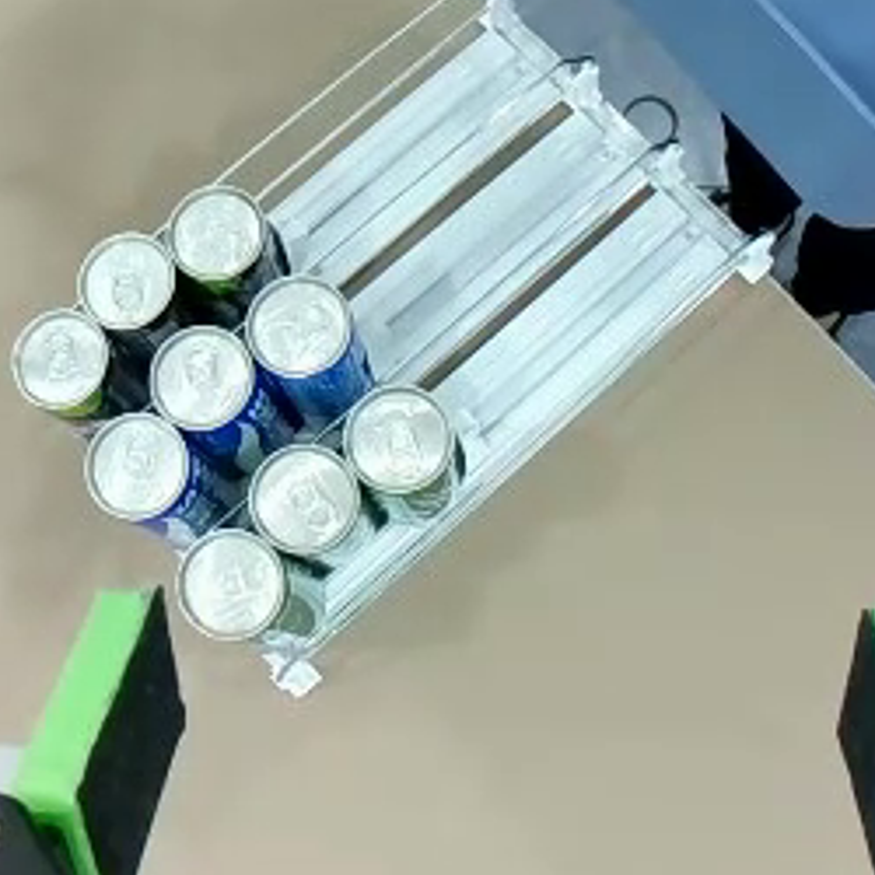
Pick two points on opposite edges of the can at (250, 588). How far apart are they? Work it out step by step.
True size: about 4.9 cm
Edges: (250, 533), (250, 638)
Size in the image = 638 - 533 = 105 px
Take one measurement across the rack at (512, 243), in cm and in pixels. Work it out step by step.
True size: about 26.1 cm
Edges: (242, 157), (524, 463)
Size in the image = sqrt((524 - 242)^2 + (463 - 157)^2) = 416 px
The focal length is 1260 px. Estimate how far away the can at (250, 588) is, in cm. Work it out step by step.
Depth = focal length * true size / size in the image = 1260 * 4.9 / 105 = 58.8 cm
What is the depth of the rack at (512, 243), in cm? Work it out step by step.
Depth = focal length * true size / size in the image = 1260 * 26.1 / 416 = 79.1 cm
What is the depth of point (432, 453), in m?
0.583
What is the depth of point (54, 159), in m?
0.786
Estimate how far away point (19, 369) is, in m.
0.612
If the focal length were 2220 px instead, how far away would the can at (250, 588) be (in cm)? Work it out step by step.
Depth = focal length * true size / size in the image = 2220 * 4.9 / 105 = 103.6 cm
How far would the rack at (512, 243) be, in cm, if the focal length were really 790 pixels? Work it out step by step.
Depth = focal length * true size / size in the image = 790 * 26.1 / 416 = 49.6 cm
